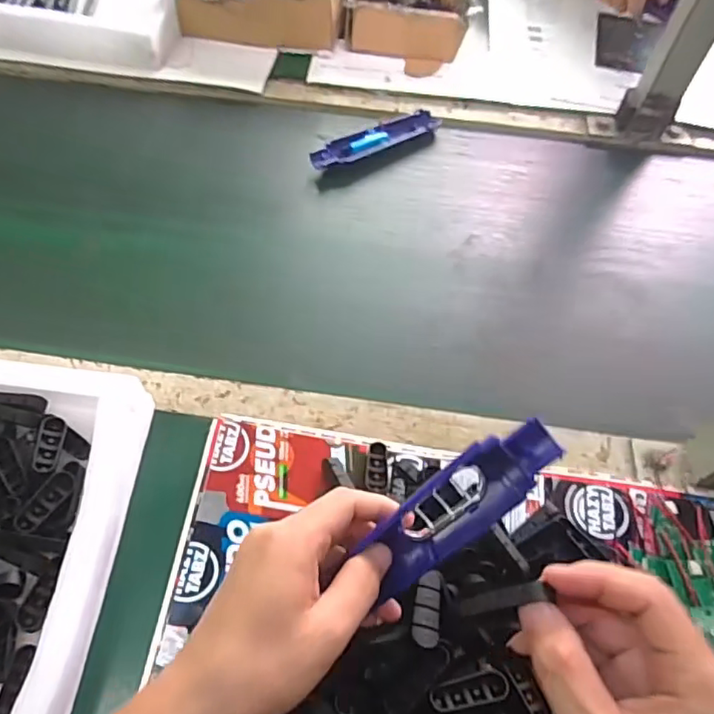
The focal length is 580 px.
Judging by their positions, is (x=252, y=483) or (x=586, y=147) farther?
(x=586, y=147)

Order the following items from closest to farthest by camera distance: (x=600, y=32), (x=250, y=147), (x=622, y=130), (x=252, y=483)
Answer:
(x=252, y=483) → (x=250, y=147) → (x=622, y=130) → (x=600, y=32)

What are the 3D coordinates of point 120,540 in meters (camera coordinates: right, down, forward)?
(-0.172, 0.133, 0.401)

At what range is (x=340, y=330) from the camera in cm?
59.3

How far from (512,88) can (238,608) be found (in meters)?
0.75

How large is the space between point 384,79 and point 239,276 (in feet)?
1.15

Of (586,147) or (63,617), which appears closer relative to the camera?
(63,617)

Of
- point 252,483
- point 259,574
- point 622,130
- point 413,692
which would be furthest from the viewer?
point 622,130

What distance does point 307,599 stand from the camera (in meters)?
0.26

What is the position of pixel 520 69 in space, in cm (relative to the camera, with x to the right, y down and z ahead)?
(21.4, -37.9, 81.6)

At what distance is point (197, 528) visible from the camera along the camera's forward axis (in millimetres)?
404

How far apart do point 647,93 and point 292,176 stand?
418 mm

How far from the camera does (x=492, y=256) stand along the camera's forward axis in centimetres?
61.8

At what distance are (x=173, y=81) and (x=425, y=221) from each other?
1.247ft

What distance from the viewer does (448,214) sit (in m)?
0.66

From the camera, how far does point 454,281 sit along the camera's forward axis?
595mm

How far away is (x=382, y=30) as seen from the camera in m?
0.78

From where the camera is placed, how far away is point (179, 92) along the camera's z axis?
73.3 cm

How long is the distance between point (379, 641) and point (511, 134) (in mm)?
624

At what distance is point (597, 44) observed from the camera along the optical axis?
2.875 feet

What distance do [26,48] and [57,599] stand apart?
2.409 feet

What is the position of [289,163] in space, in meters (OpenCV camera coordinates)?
(-0.079, -0.219, 0.674)

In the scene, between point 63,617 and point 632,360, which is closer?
point 63,617
